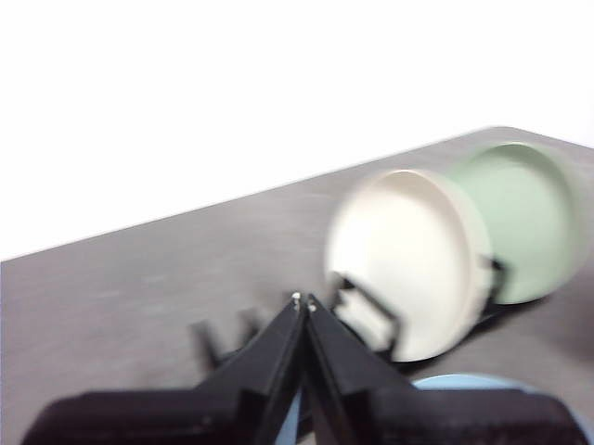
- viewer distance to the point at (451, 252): 418 millimetres
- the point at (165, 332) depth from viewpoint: 520 millimetres
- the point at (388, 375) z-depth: 83 millimetres
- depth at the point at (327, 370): 86 millimetres
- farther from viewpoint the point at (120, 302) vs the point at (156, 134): the point at (156, 134)
